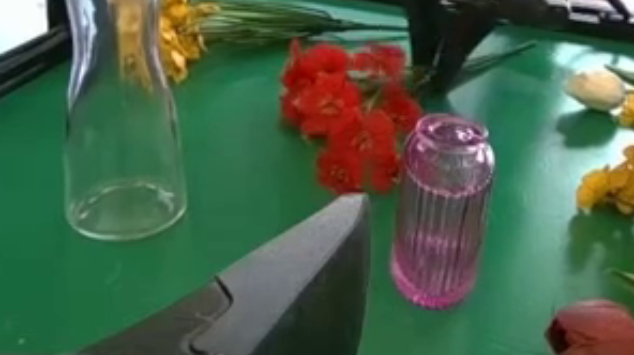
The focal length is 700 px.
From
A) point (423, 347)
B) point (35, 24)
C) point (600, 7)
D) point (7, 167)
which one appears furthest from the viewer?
point (35, 24)

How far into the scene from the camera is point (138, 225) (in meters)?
0.379

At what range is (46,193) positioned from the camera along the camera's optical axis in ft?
1.368

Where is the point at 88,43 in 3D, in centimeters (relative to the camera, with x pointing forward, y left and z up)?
(33.4, 10.1, 6.2)

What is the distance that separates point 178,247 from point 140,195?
0.032 metres

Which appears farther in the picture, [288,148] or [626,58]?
[626,58]

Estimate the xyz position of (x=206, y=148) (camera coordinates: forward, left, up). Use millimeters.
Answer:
(463, 67, 20)

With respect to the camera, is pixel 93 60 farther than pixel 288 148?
No

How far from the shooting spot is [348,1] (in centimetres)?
74.3

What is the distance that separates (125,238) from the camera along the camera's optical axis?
0.380m

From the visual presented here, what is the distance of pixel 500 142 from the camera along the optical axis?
48.5cm

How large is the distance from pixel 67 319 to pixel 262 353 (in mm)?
292

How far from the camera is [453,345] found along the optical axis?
0.321 m

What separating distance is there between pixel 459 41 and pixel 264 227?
0.712 feet

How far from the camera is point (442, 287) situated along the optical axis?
1.079 ft

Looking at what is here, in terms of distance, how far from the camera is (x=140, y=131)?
0.360 meters

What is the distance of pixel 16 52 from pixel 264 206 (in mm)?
249

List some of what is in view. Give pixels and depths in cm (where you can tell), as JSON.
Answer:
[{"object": "clear vase", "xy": [123, 86]}, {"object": "pink vase", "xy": [446, 214], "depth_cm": 30.2}]
